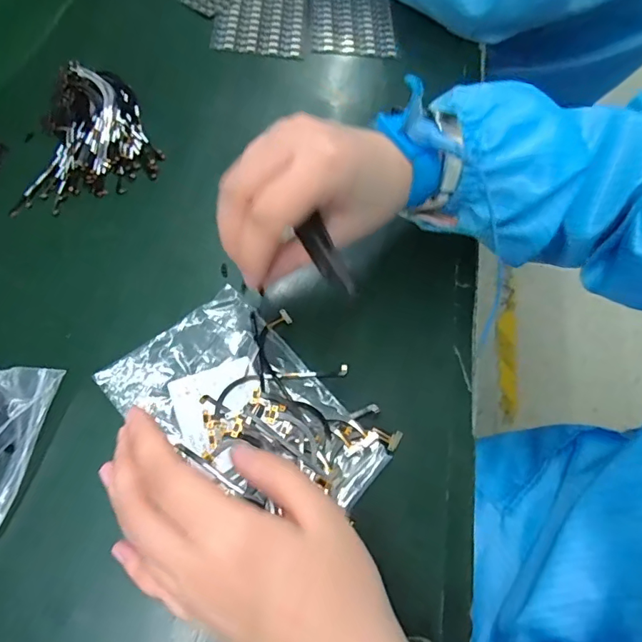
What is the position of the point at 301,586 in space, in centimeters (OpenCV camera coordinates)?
(-0.7, 9.5, 16.8)

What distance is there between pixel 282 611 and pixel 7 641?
0.150 m

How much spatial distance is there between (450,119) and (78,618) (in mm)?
314

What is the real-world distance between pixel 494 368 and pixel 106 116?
3.269ft

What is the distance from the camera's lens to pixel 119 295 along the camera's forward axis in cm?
30.8

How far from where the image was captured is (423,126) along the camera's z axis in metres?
0.246

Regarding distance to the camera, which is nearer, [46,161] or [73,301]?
[73,301]

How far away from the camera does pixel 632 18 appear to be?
1.596 feet

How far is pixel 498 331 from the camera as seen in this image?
3.736 ft

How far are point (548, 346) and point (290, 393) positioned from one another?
1019mm

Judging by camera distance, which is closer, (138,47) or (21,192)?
(21,192)

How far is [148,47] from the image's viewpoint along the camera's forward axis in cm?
41.8

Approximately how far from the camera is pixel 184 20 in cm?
44.4

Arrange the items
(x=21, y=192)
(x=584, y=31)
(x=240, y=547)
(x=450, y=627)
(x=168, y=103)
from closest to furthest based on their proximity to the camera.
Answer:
(x=240, y=547), (x=450, y=627), (x=21, y=192), (x=168, y=103), (x=584, y=31)

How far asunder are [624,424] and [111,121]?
46.64 inches

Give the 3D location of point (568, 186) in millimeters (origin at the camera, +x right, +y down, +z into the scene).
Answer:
(136, -74, 267)

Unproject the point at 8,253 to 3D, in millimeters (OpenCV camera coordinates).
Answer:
(-206, -44, 312)

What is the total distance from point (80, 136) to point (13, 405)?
0.686 feet

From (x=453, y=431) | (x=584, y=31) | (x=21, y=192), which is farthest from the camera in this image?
(x=584, y=31)

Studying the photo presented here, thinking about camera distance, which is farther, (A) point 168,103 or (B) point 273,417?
(A) point 168,103

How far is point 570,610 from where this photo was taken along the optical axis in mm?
273

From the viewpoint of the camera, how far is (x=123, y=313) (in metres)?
0.304

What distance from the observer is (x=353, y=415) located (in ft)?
0.906
